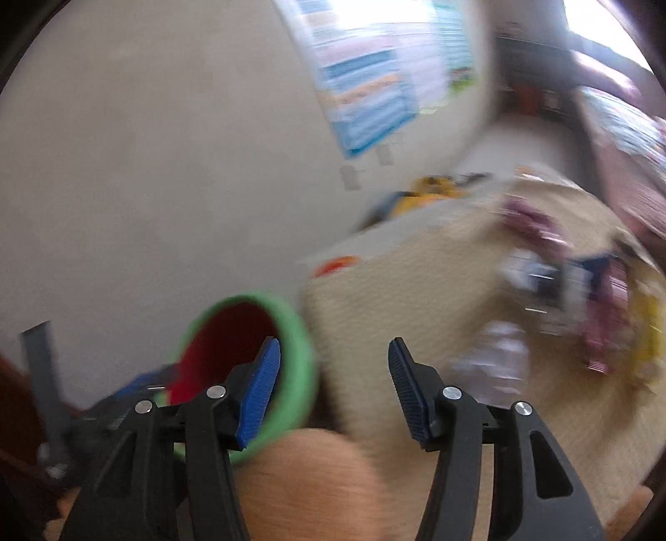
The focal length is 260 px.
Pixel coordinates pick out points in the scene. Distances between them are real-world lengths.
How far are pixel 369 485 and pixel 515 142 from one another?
188.8 centimetres

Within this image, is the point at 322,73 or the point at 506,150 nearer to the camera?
the point at 322,73

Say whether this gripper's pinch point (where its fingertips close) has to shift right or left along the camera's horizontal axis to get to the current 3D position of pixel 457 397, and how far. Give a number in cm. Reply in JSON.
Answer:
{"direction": "right", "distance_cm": 3.9}

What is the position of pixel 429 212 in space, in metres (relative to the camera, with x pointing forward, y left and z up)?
(0.366, -0.149, 0.104)

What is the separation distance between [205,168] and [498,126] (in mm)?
1962

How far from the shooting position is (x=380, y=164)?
2.521 feet

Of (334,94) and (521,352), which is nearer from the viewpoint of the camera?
(521,352)

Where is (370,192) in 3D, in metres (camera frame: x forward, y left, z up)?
(0.793, -0.120, 0.286)

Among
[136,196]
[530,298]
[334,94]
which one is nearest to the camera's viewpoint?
[530,298]

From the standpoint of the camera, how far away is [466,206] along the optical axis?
1.141ft

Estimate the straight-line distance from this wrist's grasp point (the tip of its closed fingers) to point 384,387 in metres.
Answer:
0.138

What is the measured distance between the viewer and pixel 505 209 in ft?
0.930

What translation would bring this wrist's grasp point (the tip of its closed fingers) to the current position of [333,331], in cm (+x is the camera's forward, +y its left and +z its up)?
(16.8, 0.1, -2.3)

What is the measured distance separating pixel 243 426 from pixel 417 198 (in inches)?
33.09

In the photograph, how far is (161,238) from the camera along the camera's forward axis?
42.5cm

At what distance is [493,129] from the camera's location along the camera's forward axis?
4.366 feet

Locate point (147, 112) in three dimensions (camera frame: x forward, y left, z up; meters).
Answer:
(0.294, 0.335, 0.303)

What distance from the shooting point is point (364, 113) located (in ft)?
2.090

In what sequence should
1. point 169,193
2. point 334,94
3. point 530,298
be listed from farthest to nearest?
1. point 334,94
2. point 169,193
3. point 530,298

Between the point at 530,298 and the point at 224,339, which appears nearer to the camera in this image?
the point at 530,298

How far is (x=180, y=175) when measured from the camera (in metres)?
0.400

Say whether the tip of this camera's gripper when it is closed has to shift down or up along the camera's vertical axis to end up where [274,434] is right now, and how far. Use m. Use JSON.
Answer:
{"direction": "down", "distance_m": 0.111}

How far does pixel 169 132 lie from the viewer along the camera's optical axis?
1.128 feet

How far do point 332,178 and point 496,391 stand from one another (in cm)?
64.3

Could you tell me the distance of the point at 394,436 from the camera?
20.3cm

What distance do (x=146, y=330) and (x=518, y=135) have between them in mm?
2200

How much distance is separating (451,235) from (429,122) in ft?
2.717
